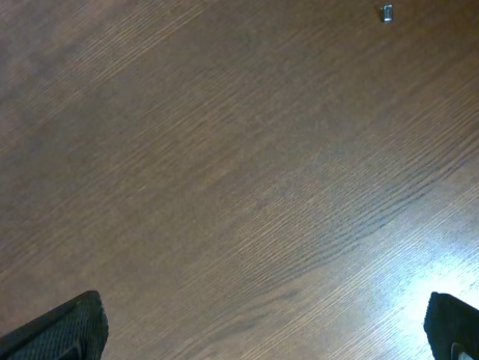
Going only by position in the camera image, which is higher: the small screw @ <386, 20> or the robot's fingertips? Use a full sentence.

In the camera image, the small screw @ <386, 20> appears higher than the robot's fingertips.

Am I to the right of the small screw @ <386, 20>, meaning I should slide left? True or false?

false

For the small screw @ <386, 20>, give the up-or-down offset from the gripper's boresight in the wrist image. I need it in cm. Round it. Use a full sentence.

The tool-frame vertical offset from the gripper line to the small screw @ <386, 20> comes out to 8 cm up.

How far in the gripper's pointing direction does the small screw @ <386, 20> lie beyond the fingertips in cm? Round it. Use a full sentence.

For the fingertips to be even with the small screw @ <386, 20>, the arm must advance 30 cm.

